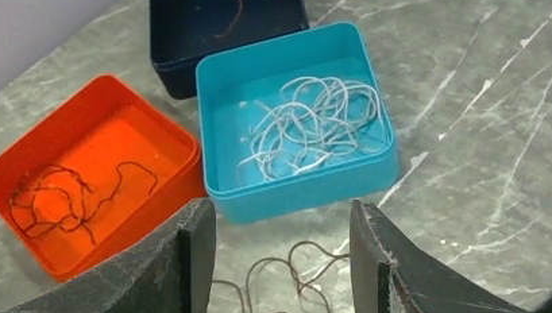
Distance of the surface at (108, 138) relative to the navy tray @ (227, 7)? roughly 23.5 cm
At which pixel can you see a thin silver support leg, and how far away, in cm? No thin silver support leg in view, so I can't say.
